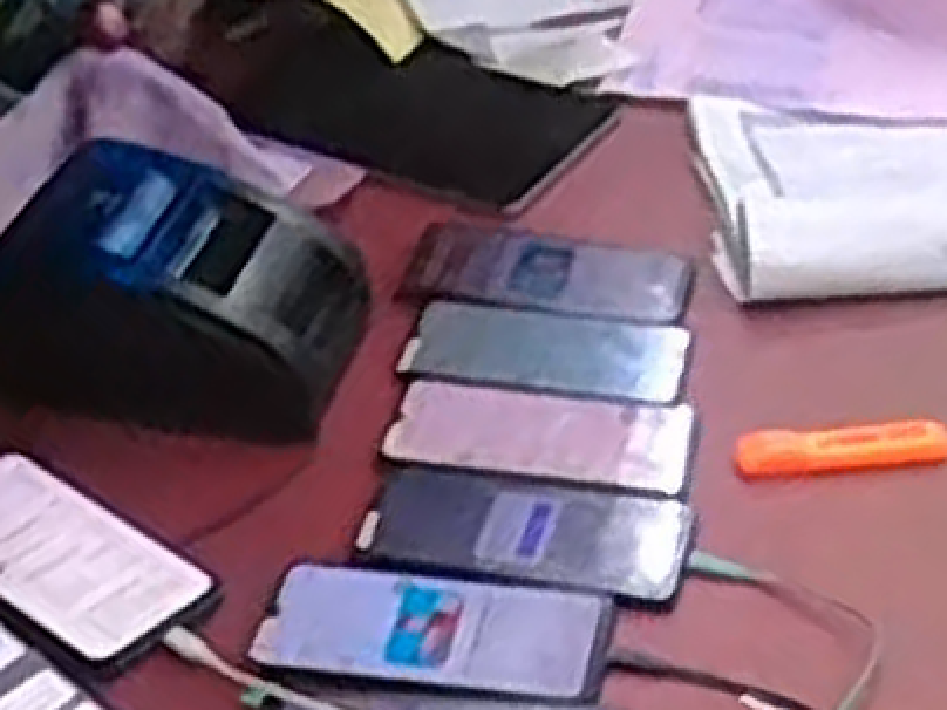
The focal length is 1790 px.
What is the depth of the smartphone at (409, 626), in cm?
85.9
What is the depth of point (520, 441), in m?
0.970
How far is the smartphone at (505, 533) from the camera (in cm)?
91.6
